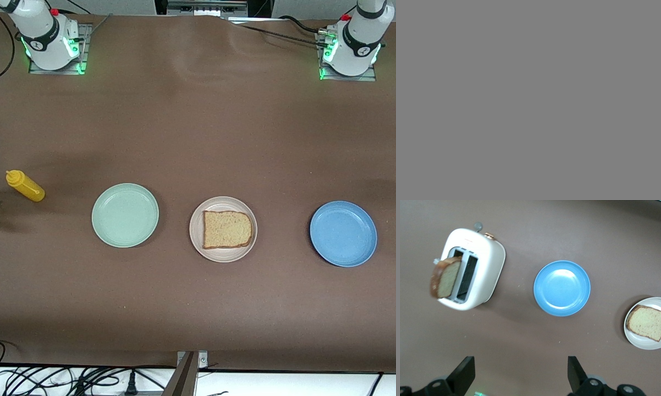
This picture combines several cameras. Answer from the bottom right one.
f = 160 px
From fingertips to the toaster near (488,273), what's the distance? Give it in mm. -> 328
